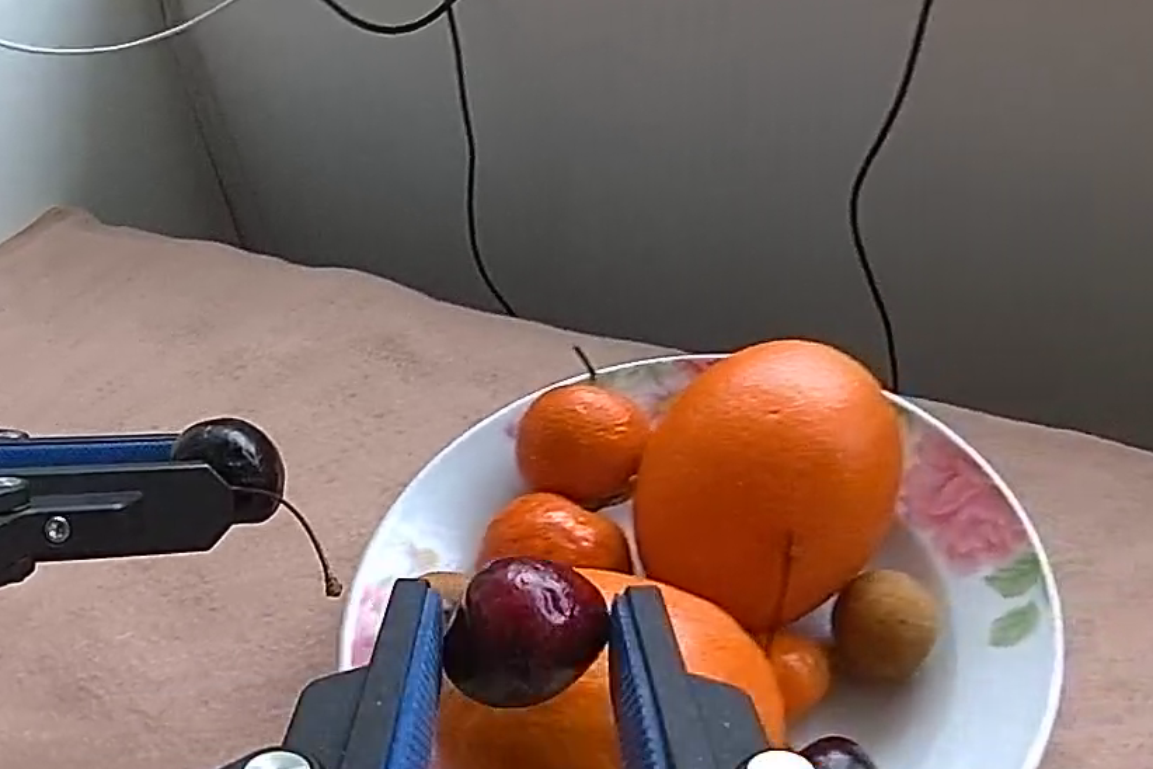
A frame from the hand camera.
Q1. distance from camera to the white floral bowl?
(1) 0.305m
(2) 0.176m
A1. 2

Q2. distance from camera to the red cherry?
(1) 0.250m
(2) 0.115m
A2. 2

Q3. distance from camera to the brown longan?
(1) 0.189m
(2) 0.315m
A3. 1

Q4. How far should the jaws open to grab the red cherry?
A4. 0.021m

